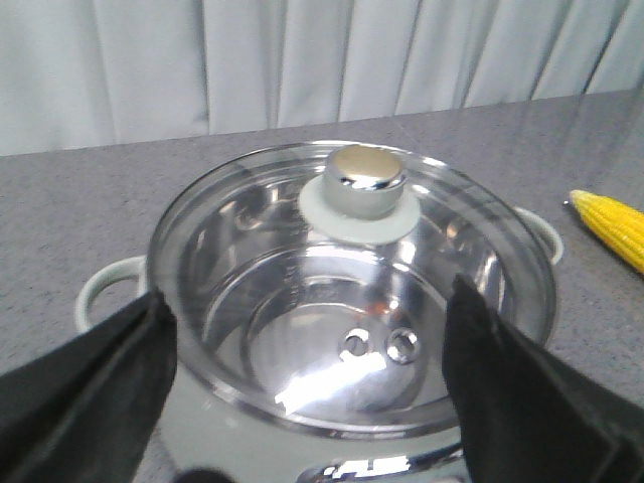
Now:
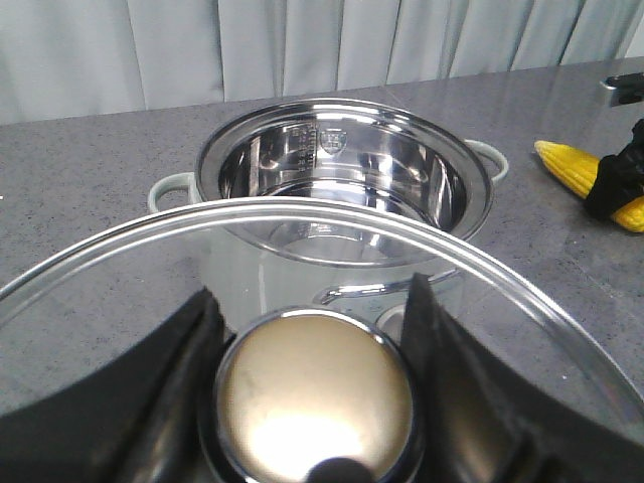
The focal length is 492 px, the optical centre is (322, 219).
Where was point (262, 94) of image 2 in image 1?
[253, 126]
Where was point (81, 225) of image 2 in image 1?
[16, 302]
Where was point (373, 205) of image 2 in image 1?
[387, 283]
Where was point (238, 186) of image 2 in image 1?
[213, 269]
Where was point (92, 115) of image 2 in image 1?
[51, 150]
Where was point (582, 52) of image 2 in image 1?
[610, 80]
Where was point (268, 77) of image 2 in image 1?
[260, 108]
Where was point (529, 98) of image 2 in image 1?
[557, 132]
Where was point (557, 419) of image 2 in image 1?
on the gripper
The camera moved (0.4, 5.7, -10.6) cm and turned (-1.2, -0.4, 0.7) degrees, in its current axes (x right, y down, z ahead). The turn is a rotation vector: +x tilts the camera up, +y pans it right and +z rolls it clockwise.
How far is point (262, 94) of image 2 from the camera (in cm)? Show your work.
Same point in image 1: (253, 126)
Lens distortion: small
Corrected for the turn = (253, 126) rotated by (1.2, 0.4, -0.7) degrees = (255, 116)
Disparity in y = 116 − 94 = 22 px
Pixels from centre = 116 − 219 = -103 px
Depth = (focal length × move down − pixels from centre × move ahead) ÷ disparity = (492 × 5.7 − (-103) × (-10.6)) ÷ 22 = (2804.4 − 1091.8) ÷ 22 = 1712.6 ÷ 22 = 77.8 cm
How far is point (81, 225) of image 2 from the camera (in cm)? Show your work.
Same point in image 1: (16, 302)
Lens distortion: small
Corrected for the turn = (16, 302) rotated by (1.2, 0.4, -0.7) degrees = (23, 295)
Disparity in y = 295 − 225 = 70 px
Pixels from centre = 295 − 219 = 76 px
Depth = (focal length × move down − pixels from centre × move ahead) ÷ disparity = (492 × 5.7 − 76 × (-10.6)) ÷ 70 = (2804.4 − (-805.6)) ÷ 70 = 3610 ÷ 70 = 51.6 cm
